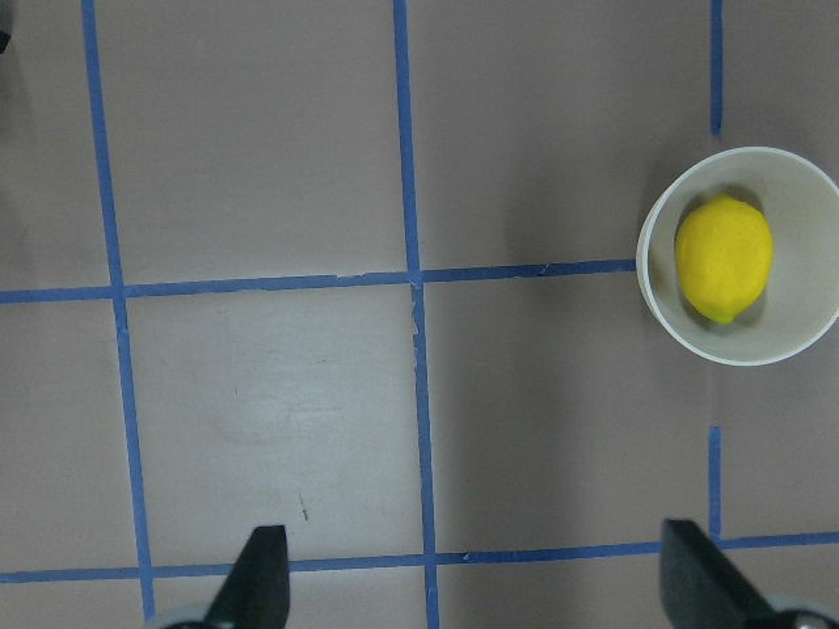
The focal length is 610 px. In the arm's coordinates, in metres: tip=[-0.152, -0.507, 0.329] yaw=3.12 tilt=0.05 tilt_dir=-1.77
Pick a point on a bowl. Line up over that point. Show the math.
Bowl: at (796, 197)
Going straight down, the gripper lands at: (438, 362)
Offset right in the picture ≈ 0.260 m
Offset up in the picture ≈ 0.122 m
Picture right, in the arm's axes = (cos(yaw), sin(yaw)) = (cos(3.12), sin(3.12)) = (-1.000, 0.022)
Picture up, in the arm's axes = (-sin(yaw), cos(yaw)) = (-0.022, -1.000)
Move = offset right × picture right + offset up × picture up = 0.260 × (-1.000, 0.022) + 0.122 × (-0.022, -1.000) = (-0.263, -0.116) m
New position = tip + move = (-0.152, -0.507) + (-0.263, -0.116) = (-0.415, -0.623) m
Distance to move = √((-0.263)² + (-0.116)²) = 0.287 m
Lined up before moving (within 0.02 m)? 0.287 ≥ 0.02, so no
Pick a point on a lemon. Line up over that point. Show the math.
Lemon: at (724, 239)
Going straight down, the gripper lands at: (438, 362)
Offset right in the picture ≈ 0.202 m
Offset up in the picture ≈ 0.091 m
Picture right, in the arm's axes = (cos(yaw), sin(yaw)) = (cos(3.12), sin(3.12)) = (-1.000, 0.022)
Picture up, in the arm's axes = (-sin(yaw), cos(yaw)) = (-0.022, -1.000)
Move = offset right × picture right + offset up × picture up = 0.202 × (-1.000, 0.022) + 0.091 × (-0.022, -1.000) = (-0.204, -0.087) m
New position = tip + move = (-0.152, -0.507) + (-0.204, -0.087) = (-0.356, -0.594) m
Distance to move = √((-0.204)² + (-0.087)²) = 0.222 m
Lined up before moving (within 0.02 m)? 0.222 ≥ 0.02, so no
